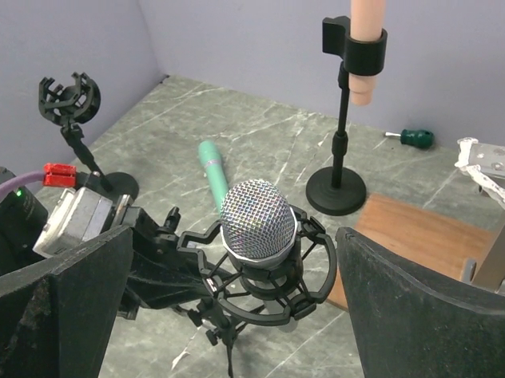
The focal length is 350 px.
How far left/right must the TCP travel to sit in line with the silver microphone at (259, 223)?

Right 1.4 cm

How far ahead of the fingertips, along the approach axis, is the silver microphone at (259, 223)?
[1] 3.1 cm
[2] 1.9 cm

1

